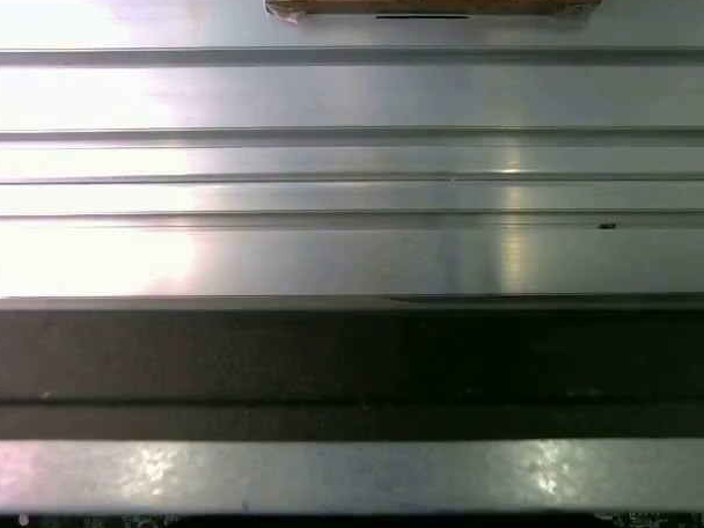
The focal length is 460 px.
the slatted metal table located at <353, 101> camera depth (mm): 220
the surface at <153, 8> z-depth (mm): 221
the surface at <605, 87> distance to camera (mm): 220
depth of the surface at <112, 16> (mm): 220
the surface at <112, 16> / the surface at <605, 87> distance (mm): 240
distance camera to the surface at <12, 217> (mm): 226
